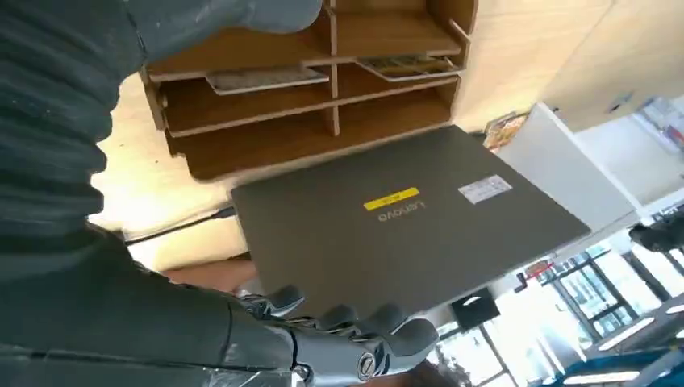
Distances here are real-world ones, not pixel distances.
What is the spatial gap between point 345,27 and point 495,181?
12.38 inches

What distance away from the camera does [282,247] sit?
0.392m

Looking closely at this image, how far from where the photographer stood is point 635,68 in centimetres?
69.1

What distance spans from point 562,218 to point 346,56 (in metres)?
0.340

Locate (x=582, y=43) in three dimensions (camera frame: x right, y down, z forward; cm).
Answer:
(37.0, -23.5, 53.2)

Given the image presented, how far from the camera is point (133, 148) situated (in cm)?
35.0

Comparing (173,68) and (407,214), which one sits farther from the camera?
(407,214)

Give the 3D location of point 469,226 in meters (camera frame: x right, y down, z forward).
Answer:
(0.146, 0.036, 0.401)

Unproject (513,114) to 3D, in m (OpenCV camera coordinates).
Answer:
(0.309, -0.149, 0.628)

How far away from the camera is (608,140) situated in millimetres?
870

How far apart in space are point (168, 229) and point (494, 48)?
502 mm

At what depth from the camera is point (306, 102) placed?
21.8 cm

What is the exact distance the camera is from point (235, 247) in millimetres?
612

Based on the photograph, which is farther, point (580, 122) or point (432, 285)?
point (580, 122)

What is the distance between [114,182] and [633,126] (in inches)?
45.45

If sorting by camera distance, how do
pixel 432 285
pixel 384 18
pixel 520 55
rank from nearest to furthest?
pixel 384 18 → pixel 432 285 → pixel 520 55

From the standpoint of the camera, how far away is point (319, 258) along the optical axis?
38.0cm

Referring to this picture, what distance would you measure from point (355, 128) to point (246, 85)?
103 millimetres

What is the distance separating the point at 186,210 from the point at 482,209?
383mm

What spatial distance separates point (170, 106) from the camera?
0.649ft

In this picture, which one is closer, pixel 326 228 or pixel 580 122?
pixel 326 228

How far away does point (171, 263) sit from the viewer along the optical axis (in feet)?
1.834

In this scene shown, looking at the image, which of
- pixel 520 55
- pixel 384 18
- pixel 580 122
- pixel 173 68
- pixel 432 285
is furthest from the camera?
pixel 580 122
